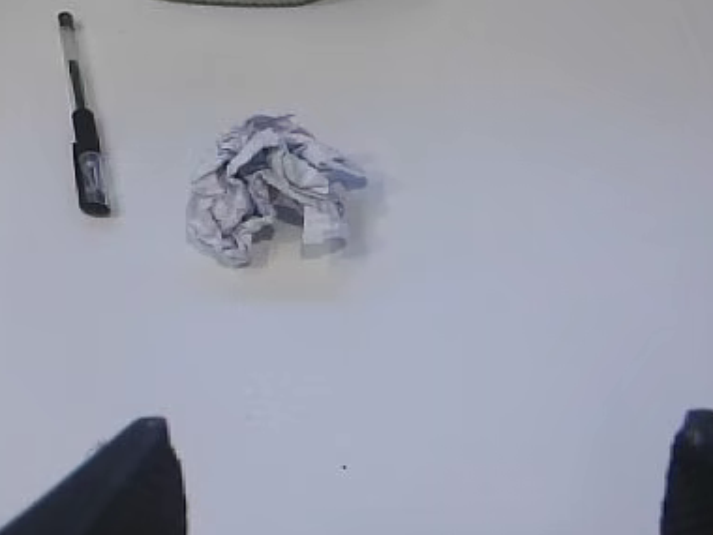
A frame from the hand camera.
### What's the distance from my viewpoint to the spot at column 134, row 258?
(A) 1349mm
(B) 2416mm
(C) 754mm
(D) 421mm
(D)

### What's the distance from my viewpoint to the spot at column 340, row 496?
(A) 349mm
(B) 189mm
(A)

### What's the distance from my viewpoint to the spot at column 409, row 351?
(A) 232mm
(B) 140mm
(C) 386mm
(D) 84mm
(C)

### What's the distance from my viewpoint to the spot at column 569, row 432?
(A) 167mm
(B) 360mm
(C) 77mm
(B)

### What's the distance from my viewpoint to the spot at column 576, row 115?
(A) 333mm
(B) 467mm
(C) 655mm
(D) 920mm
(B)

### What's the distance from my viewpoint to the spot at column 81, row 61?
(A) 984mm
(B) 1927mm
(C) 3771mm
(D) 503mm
(D)

